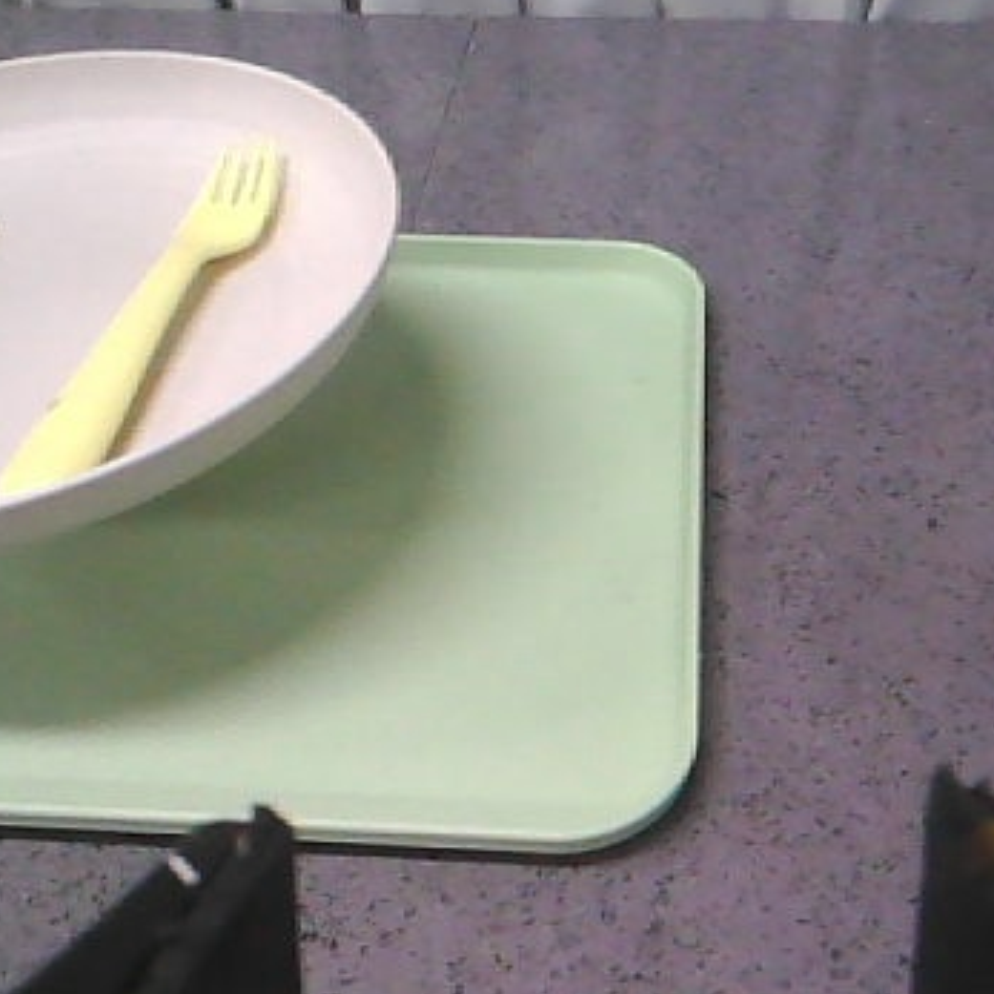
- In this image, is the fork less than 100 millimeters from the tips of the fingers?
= No
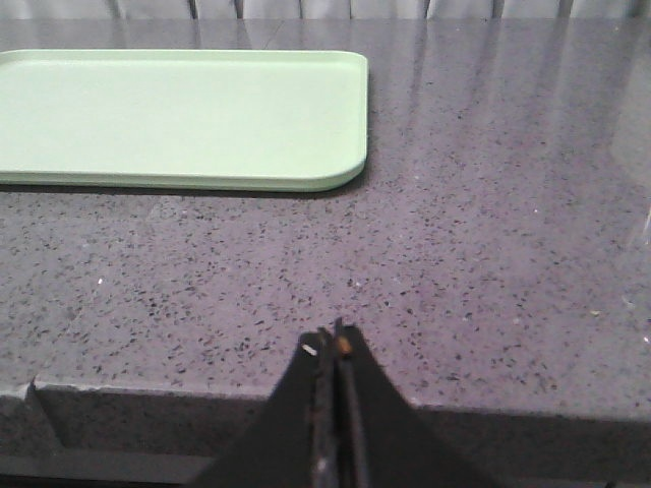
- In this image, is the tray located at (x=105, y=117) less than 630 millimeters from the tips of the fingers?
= Yes
